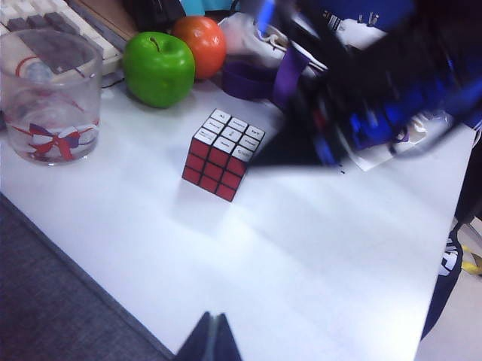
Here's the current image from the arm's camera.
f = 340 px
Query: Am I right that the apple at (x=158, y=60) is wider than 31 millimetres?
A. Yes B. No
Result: A
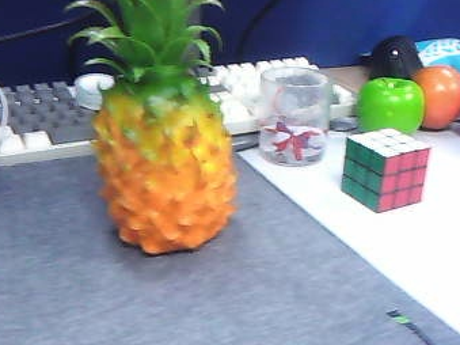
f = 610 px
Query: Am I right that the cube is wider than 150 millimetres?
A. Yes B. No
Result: B
